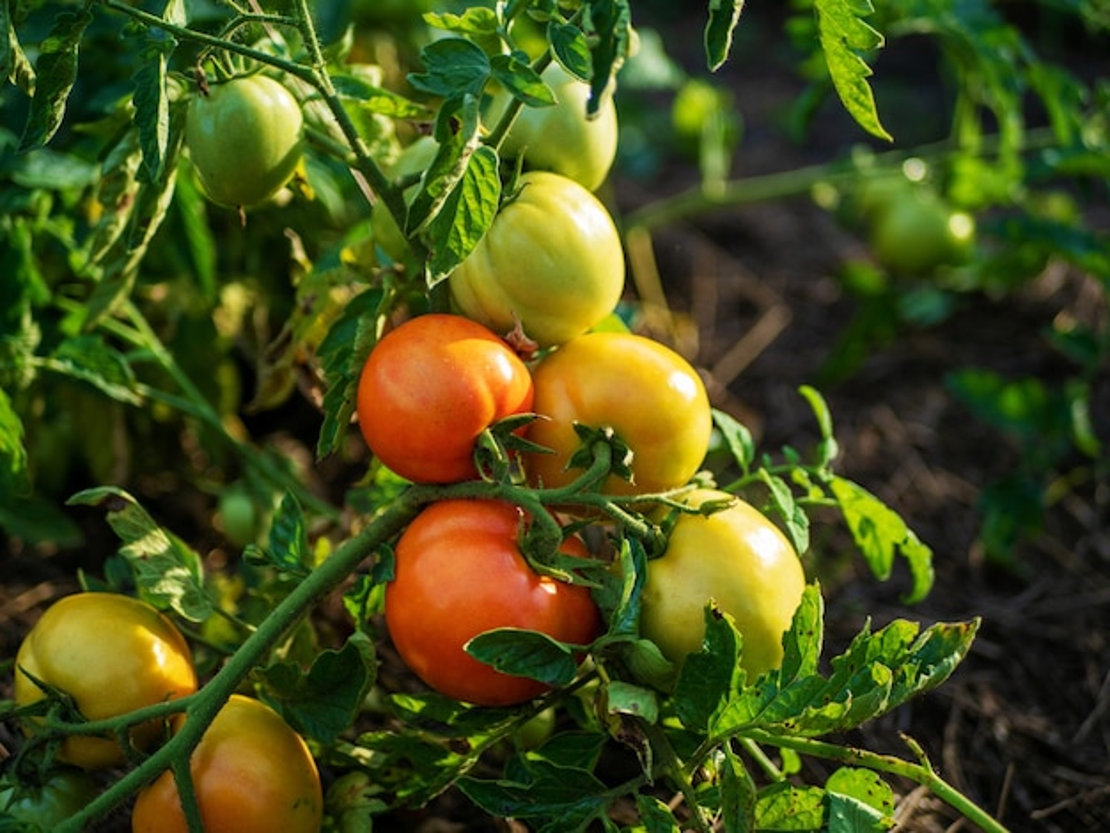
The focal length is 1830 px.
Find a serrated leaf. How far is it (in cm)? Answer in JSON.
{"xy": [153, 553], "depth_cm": 64.8}
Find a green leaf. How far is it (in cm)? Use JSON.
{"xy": [346, 364], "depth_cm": 65.0}
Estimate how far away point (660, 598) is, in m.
0.617
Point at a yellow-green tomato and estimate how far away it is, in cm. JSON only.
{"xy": [726, 580], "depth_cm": 61.2}
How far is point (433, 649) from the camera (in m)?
0.617
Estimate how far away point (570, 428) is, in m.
0.632
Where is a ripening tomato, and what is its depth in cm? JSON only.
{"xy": [476, 598], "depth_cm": 61.0}
